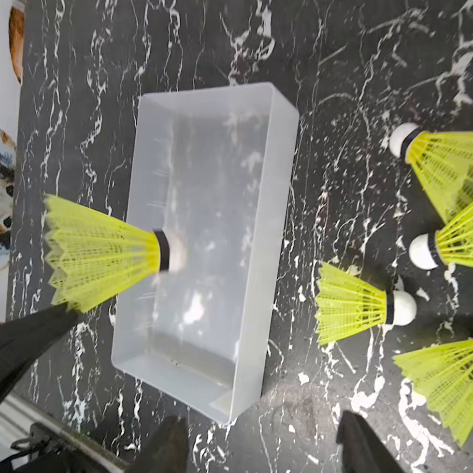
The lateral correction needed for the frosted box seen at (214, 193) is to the left.
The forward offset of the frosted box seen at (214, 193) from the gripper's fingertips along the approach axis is 11.9 in.
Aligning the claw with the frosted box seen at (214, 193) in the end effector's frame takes 2.4 in left and 1.2 in down.
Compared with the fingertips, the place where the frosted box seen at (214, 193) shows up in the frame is higher.
